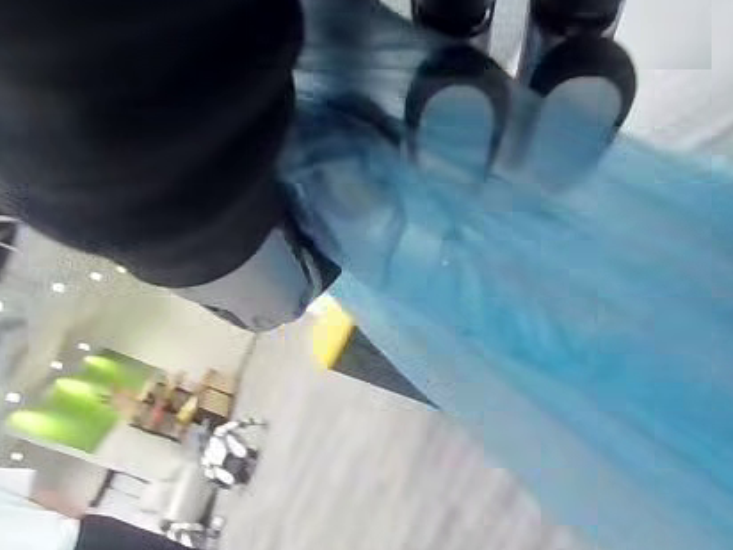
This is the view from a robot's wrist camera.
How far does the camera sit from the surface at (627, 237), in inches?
The camera is 4.2 inches from the surface at (627, 237).
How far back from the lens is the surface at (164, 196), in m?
Somewhere near 0.065 meters.
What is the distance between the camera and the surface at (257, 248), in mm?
Estimated at 87 millimeters.
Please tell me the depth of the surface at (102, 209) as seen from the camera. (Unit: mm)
62 millimeters from the camera.
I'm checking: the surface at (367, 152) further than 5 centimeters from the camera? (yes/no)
Yes.
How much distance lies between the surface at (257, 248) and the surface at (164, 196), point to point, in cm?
Around 2.4 centimeters.
